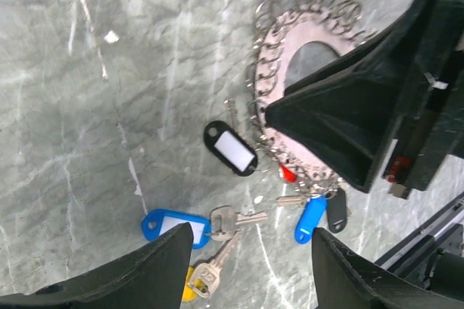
(1) If the blue-tagged key at column 316, row 208 is going to bump into the black-tagged key at column 223, row 141 by moving sideways, it has to move which way in the picture, right or left?
Solution: left
(2) If this photo were flipped horizontally, which side of the blue-tagged key at column 316, row 208 would the black-tagged key at column 223, row 141 appear on, right or left?
Solution: right
(3) For a loop over y counting down from height-1 in top-left-origin pixel coordinates, which is reached first, the blue-tagged key at column 316, row 208 or the black-tagged key at column 223, row 141?
Solution: the blue-tagged key
(4) Zoomed in at the top of this image and scrolling down, which of the blue-tagged key at column 316, row 208 or the black-tagged key at column 223, row 141 comes into view first?
Solution: the black-tagged key
